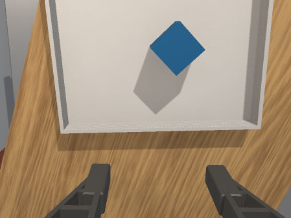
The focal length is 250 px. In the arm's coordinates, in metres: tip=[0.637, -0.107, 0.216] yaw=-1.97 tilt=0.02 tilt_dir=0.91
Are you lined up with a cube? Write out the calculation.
Cube: pixel (177, 47)
Going straight down, the gripper lands at: (148, 86)
Error right in the image ≈ 0.025 m
Error up in the image ≈ 0.049 m
Image right, in the arm's axes = (cos(yaw), sin(yaw)) = (cos(-1.97), sin(-1.97)) = (-0.389, -0.921)
Image up, in the arm's axes = (-sin(yaw), cos(yaw)) = (0.921, -0.389)
Move = error right × image right + error up × image up = 0.025 × (-0.389, -0.921) + 0.049 × (0.921, -0.389) = (0.035, -0.042) m
New position = tip + move = (0.637, -0.107) + (0.035, -0.042) = (0.672, -0.149) m
Distance to move = √(0.035² + (-0.042)²) = 0.055 m
Lined up (within 0.02 m)? 0.055 ≥ 0.02, so no
